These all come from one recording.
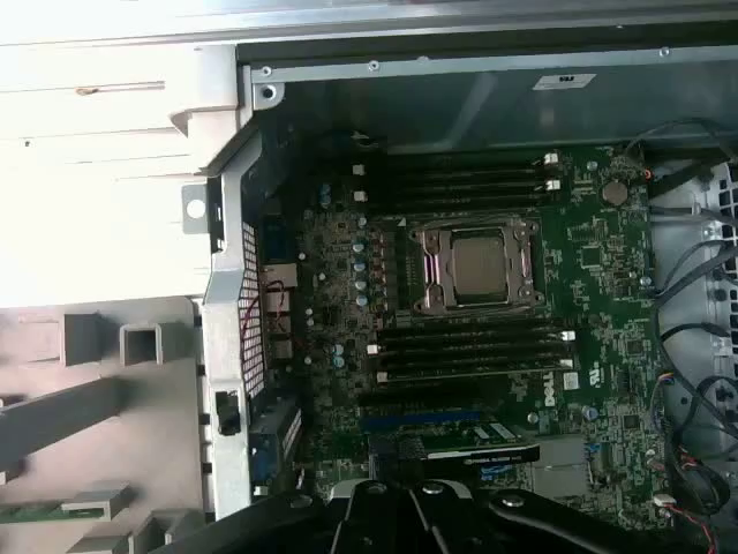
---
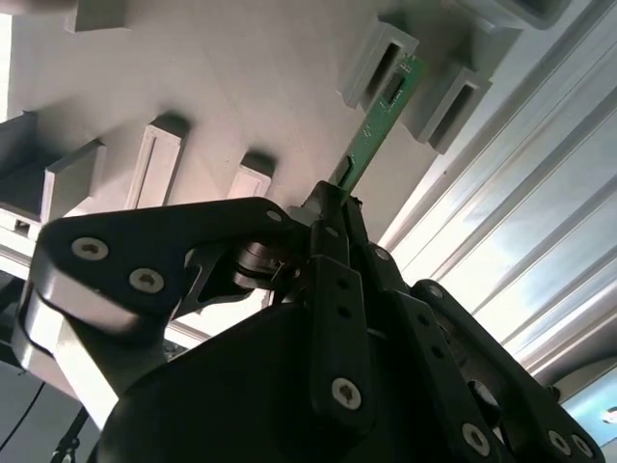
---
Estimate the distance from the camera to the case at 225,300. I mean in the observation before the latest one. 20.5cm.
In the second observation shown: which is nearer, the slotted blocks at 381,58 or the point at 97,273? The point at 97,273.
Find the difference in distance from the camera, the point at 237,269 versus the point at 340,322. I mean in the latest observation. 3.0cm.
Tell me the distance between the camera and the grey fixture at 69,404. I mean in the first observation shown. 30.1cm.
